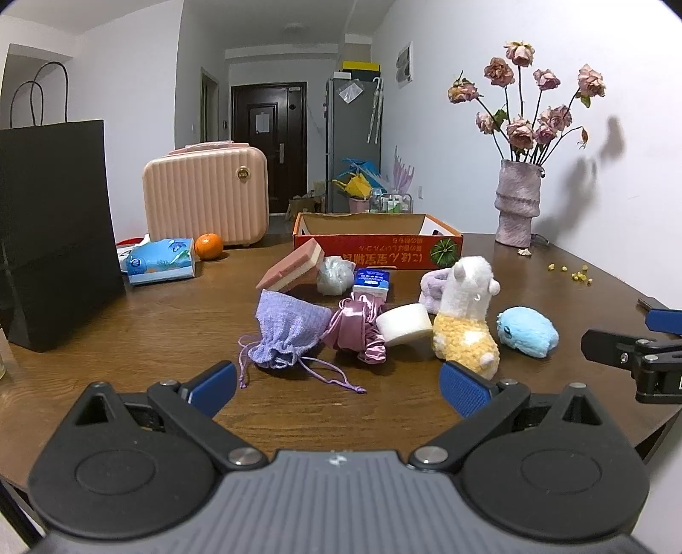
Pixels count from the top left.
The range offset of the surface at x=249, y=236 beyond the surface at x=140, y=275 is 20.8 cm.
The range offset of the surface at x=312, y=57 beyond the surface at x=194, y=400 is 388.8 cm.
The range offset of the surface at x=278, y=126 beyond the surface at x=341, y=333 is 413.6 cm.
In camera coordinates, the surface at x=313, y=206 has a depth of 448.0 cm.
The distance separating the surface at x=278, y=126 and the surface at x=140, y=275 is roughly 466.6 cm.
